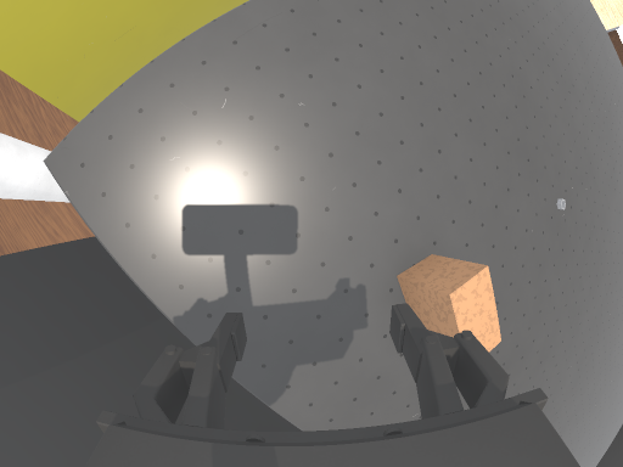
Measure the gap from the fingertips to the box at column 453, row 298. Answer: ~9.1 cm
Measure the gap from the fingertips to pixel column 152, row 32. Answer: ~43.6 cm
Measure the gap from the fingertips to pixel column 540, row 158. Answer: ~33.0 cm
